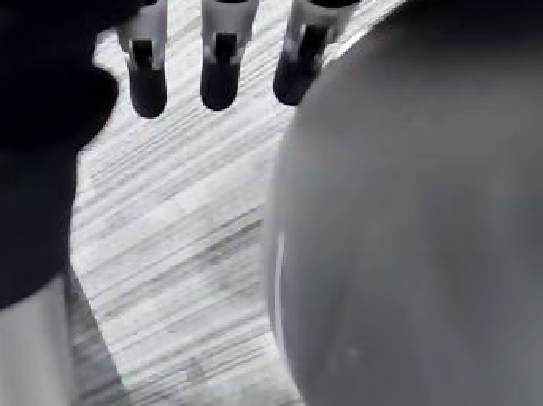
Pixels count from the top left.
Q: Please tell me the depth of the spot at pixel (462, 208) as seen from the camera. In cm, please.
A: 14.2 cm
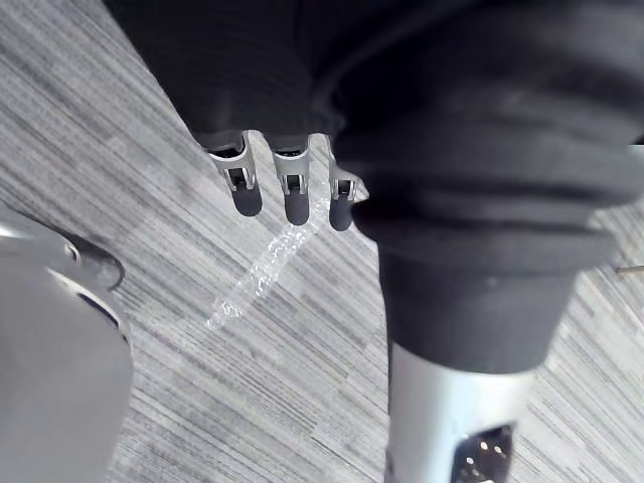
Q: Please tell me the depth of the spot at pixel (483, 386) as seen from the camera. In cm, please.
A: 6.5 cm
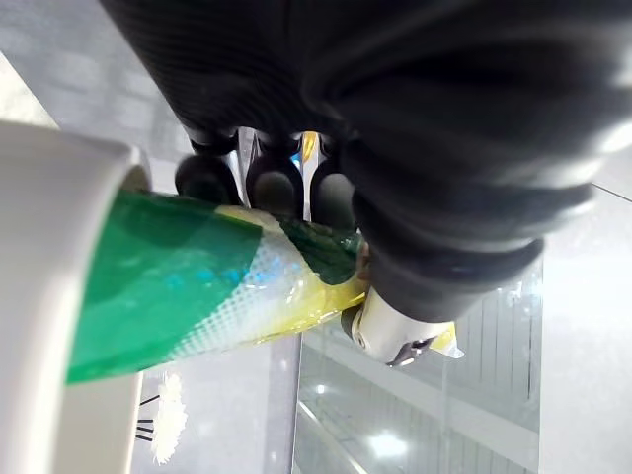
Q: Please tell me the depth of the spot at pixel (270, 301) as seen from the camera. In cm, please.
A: 7.1 cm
